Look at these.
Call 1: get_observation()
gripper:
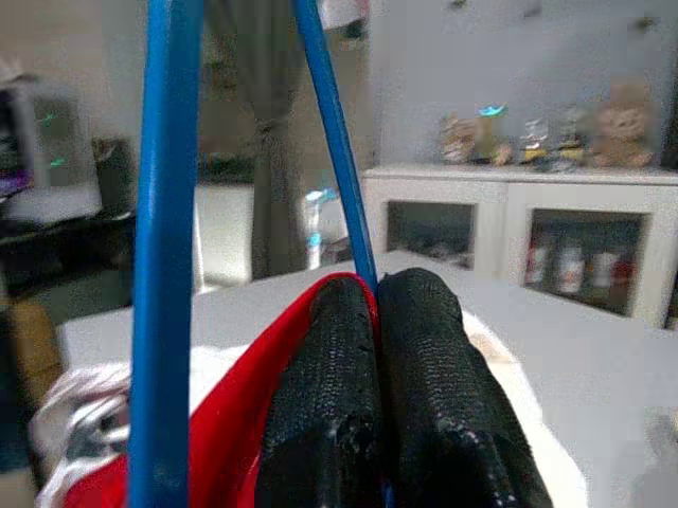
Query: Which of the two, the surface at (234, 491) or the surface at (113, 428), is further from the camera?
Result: The surface at (113, 428)
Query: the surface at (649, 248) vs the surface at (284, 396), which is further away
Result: The surface at (649, 248)
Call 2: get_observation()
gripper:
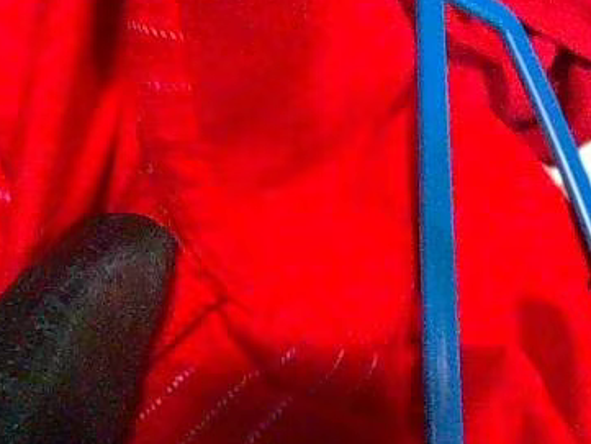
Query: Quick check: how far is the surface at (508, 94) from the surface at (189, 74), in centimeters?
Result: 9.4 centimeters
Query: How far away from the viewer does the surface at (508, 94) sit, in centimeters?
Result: 16.4 centimeters
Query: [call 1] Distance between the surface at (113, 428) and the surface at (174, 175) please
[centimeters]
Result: 45.7 centimeters
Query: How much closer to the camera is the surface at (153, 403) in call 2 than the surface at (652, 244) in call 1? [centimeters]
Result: 94.0 centimeters
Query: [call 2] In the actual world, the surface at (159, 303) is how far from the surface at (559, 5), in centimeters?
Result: 16.9 centimeters
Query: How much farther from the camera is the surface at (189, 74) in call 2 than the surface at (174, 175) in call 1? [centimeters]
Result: 4.1 centimeters
